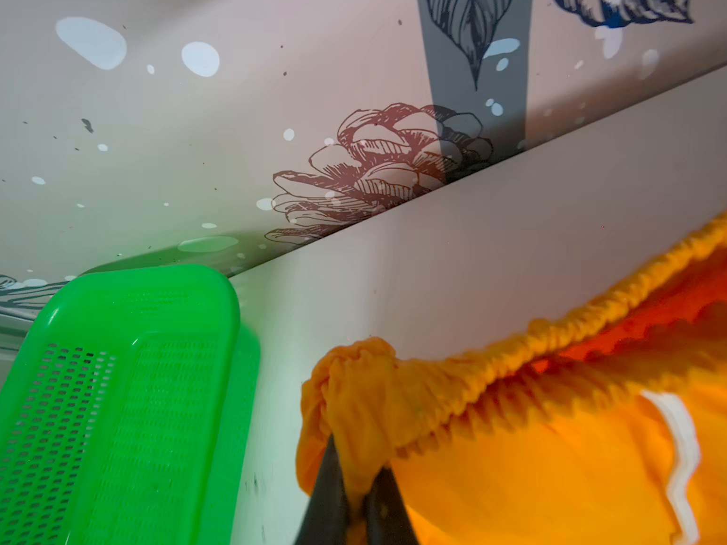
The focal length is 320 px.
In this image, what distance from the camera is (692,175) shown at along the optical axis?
0.280 metres

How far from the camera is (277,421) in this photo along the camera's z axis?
315mm

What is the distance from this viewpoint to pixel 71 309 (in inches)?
13.22

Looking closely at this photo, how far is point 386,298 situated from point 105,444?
35.9 centimetres

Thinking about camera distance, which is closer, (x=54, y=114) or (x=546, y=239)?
(x=54, y=114)

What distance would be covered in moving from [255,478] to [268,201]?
25.5 centimetres

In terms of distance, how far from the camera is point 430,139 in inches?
12.54

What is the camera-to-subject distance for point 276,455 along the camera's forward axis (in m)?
0.303

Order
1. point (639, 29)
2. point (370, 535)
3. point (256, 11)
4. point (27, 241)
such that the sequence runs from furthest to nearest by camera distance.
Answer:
point (27, 241), point (639, 29), point (256, 11), point (370, 535)

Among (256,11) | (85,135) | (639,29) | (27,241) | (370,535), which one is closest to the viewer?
(370,535)

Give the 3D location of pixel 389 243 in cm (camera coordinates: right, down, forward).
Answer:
(2.7, -2.9, 34.6)

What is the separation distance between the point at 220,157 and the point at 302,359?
198mm

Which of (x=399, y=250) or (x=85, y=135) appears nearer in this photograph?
(x=85, y=135)

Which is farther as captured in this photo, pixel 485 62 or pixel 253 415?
pixel 253 415

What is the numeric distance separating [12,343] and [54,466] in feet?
0.523

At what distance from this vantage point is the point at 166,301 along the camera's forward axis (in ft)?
1.089

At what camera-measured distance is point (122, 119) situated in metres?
0.233

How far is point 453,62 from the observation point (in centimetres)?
26.2

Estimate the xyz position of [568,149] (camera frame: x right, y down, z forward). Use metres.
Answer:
(0.205, -0.115, 0.323)

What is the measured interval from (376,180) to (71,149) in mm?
266

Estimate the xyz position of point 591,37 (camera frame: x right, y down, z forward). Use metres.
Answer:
(0.194, -0.188, 0.273)

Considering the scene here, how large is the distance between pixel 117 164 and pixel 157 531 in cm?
32.5

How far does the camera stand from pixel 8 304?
1.187ft
